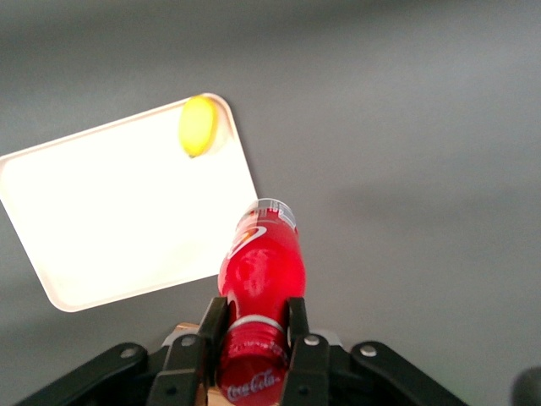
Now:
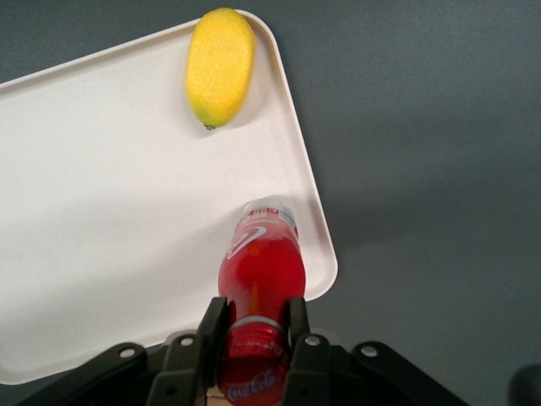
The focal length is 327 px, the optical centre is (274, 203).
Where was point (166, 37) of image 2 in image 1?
[171, 106]
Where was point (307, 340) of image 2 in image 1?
on the gripper
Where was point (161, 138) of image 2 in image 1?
[166, 161]
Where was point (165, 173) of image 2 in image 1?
[167, 182]
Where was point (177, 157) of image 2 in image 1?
[175, 173]
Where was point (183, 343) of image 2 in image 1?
on the gripper
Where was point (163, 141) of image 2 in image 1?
[167, 163]
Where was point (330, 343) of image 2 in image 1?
on the gripper
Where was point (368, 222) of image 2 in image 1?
hidden
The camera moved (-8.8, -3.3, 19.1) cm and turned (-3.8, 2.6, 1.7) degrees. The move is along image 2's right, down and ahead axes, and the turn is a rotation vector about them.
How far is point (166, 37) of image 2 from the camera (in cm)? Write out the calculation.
Same point in image 1: (171, 106)
Lens distortion: small
Corrected for the turn = (171, 106) rotated by (3.8, -2.6, -1.7) degrees = (149, 84)
Parallax in y = 84 − 37 = 47 px
Pixels from centre = 84 − 203 = -119 px
Depth = (focal length × move down − pixels from centre × move ahead) / parallax = (327 × (-3.3) − (-119) × 19.1) / 47 = (-1079.1 − (-2272.9)) / 47 = 1193.8 / 47 = 25.4 cm
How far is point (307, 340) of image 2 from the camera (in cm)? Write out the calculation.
Same point in image 1: it moves with the camera, so can't triangulate
Depth by eye ≈ 10.7 cm
